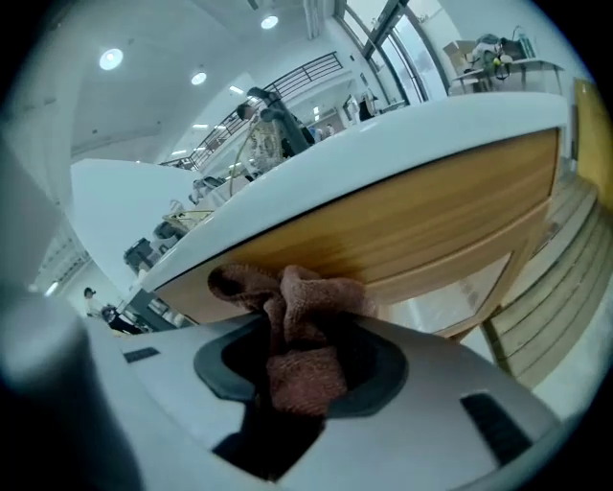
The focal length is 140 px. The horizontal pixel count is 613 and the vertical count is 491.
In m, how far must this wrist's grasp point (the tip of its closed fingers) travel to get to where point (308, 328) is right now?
0.029

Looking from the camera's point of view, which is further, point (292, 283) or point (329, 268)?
point (329, 268)

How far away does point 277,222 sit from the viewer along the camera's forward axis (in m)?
0.078

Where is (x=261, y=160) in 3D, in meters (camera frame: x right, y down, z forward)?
(-0.202, -0.370, 0.595)

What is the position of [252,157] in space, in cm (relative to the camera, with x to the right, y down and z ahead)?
(-23.2, -36.8, 56.1)

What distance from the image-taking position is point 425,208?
0.215 feet

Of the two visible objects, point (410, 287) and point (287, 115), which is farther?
point (287, 115)

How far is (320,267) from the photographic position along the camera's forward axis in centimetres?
10.6

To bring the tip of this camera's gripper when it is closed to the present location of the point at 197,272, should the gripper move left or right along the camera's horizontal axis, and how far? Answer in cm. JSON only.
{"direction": "left", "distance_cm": 9.5}

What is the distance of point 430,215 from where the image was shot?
6.7cm

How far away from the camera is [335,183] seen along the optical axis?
0.212 ft

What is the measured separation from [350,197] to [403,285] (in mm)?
99

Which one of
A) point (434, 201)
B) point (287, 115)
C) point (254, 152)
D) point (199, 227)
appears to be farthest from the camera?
point (254, 152)

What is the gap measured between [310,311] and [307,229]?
4.7 centimetres

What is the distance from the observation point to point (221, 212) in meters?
0.081

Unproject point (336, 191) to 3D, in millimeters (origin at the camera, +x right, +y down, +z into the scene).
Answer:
(15, -24, 66)

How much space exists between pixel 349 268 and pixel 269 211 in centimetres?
6.3

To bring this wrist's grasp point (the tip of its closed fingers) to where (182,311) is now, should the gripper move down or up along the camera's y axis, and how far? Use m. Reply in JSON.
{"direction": "down", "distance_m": 0.070}

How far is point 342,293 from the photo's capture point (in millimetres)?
84

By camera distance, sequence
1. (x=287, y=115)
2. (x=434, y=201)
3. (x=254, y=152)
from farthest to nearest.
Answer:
(x=254, y=152) → (x=287, y=115) → (x=434, y=201)

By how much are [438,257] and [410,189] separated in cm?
6.4

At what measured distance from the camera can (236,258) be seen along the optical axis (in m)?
0.108

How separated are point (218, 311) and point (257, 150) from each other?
0.648 meters

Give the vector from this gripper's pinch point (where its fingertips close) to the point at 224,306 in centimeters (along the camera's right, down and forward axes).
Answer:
(-7.9, 1.6, 2.9)

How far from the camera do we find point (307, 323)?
0.259 feet

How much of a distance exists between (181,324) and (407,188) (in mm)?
1058

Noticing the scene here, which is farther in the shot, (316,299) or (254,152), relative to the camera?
(254,152)
